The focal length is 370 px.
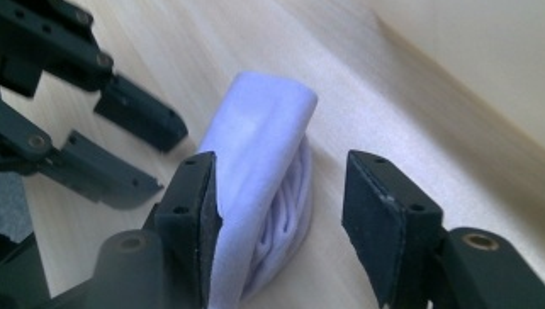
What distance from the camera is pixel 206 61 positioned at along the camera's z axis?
0.208 metres

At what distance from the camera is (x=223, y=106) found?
0.501 ft

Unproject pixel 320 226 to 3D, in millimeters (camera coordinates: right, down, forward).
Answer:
(19, 30, 153)

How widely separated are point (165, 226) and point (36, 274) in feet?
0.938

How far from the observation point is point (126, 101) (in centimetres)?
15.7

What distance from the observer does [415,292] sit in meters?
0.076

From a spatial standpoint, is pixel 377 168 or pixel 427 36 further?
pixel 427 36

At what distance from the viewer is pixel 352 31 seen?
182 mm

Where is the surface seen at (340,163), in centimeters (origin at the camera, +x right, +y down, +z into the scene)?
(2.9, 0.4, 15.9)

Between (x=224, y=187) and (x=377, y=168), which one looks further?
(x=224, y=187)

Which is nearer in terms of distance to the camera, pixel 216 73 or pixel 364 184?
pixel 364 184

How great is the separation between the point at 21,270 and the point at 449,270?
13.25 inches

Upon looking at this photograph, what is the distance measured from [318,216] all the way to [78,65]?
123mm

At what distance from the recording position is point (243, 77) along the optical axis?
152 millimetres

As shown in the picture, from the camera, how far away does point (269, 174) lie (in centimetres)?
13.3

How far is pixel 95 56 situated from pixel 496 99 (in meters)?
0.158

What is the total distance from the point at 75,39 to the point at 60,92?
0.347 ft

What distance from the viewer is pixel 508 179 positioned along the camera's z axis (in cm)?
13.7

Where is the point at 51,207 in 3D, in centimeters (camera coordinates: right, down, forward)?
(-12.9, 3.1, 20.5)

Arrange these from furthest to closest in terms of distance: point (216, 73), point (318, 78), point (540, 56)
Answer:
1. point (216, 73)
2. point (318, 78)
3. point (540, 56)

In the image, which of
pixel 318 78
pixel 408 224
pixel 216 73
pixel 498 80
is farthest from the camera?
pixel 216 73

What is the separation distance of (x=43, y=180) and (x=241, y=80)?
0.492 feet

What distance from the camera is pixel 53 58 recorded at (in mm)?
152
